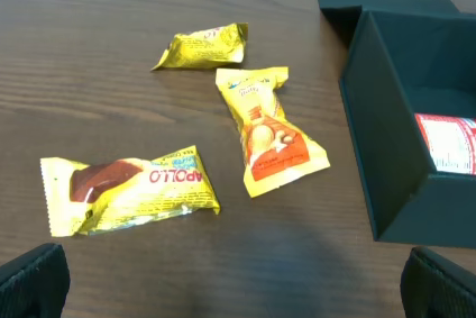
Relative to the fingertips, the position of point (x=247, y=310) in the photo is lower.
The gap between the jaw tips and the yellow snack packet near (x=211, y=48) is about 0.290 m.
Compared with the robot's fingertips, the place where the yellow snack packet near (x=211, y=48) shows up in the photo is higher.
